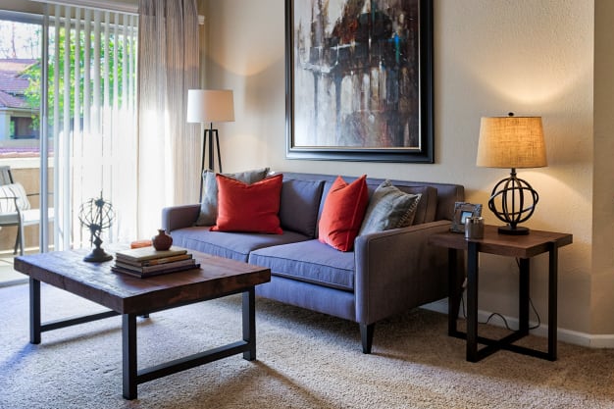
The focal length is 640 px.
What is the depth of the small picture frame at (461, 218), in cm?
368.6
